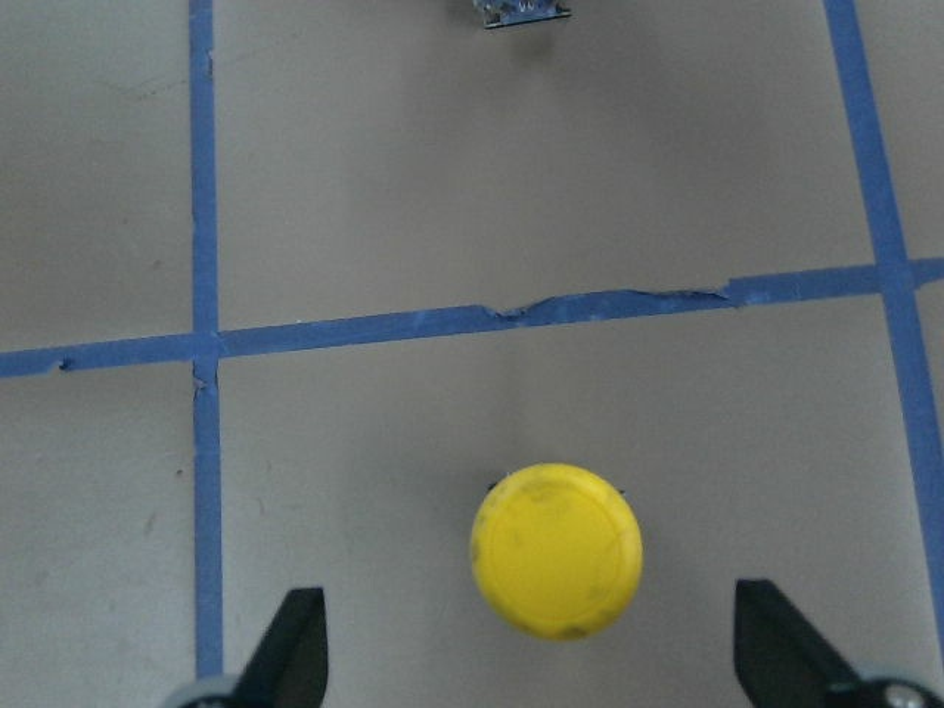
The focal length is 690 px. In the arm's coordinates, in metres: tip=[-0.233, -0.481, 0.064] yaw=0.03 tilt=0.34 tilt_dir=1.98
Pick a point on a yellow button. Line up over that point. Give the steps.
Yellow button: pixel (555, 546)
Spot straight below the gripper: (526, 602)
Gap right in the picture ≈ 0.007 m
Gap up in the picture ≈ 0.014 m
Picture right, in the arm's axes = (cos(yaw), sin(yaw)) = (cos(0.03), sin(0.03)) = (1.000, 0.030)
Picture up, in the arm's axes = (-sin(yaw), cos(yaw)) = (-0.030, 1.000)
Move = gap right × picture right + gap up × picture up = 0.007 × (1.000, 0.030) + 0.014 × (-0.030, 1.000) = (0.007, 0.014) m
Target = tip + move = (-0.233, -0.481) + (0.007, 0.014) = (-0.226, -0.467) m
Length of the move = √(0.007² + 0.014²) = 0.016 m
Lined up already (within 0.02 m)? 0.016 < 0.02, so yes
